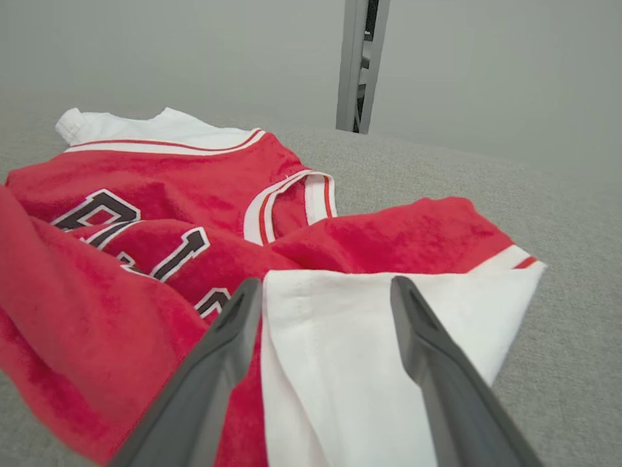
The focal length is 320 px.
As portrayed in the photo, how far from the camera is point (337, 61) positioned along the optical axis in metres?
0.55

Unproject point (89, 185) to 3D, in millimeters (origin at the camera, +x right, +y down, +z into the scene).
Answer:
(-128, -28, 187)

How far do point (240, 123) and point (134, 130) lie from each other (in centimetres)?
11.1

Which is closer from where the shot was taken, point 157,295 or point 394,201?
point 157,295

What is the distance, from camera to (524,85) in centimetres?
49.9

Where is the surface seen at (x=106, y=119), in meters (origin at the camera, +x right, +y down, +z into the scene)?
(-0.163, -0.091, 0.257)

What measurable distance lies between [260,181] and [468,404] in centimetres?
19.6

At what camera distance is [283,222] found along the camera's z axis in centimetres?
19.9

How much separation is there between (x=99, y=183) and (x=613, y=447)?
286 mm

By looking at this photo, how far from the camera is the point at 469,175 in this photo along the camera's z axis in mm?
289

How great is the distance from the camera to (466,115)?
551 mm

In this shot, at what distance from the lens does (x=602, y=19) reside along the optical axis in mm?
420

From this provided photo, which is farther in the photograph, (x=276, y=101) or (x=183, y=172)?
(x=276, y=101)

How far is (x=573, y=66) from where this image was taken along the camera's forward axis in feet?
1.52

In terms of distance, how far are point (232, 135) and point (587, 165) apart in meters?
0.62

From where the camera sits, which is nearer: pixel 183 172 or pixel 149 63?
pixel 183 172

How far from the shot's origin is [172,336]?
0.12 metres

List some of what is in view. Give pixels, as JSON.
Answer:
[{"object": "white sleeve", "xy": [361, 338]}]
